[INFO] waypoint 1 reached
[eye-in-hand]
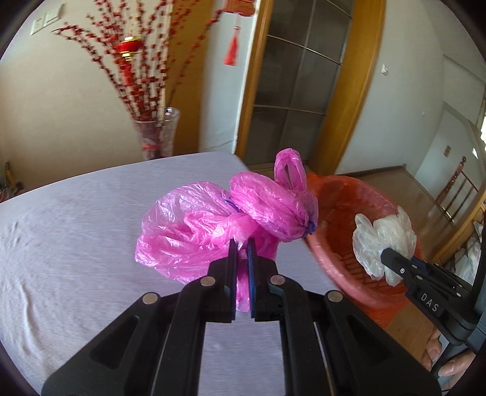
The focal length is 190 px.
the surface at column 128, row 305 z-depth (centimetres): 14
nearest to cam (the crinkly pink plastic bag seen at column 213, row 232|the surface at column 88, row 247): crinkly pink plastic bag seen at column 213, row 232
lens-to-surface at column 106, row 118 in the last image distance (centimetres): 60
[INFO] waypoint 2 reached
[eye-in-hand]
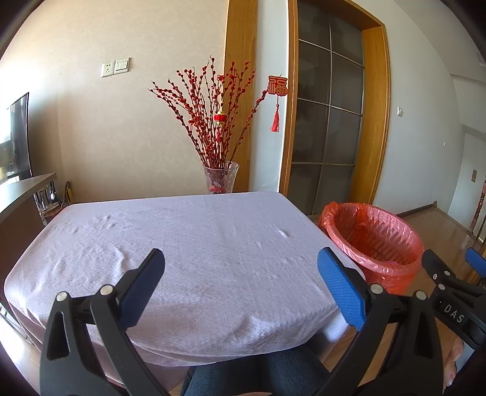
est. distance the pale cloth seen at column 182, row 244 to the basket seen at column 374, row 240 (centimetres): 54
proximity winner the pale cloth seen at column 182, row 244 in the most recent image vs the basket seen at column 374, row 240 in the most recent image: pale cloth
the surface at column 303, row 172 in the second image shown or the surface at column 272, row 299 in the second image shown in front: surface at column 272, row 299 in the second image shown
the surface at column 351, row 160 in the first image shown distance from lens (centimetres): 161
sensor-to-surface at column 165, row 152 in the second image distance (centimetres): 92
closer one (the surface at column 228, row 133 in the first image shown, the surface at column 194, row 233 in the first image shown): surface at column 194, row 233 in the first image shown
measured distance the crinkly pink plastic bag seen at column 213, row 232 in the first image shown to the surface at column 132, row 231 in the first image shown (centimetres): 15
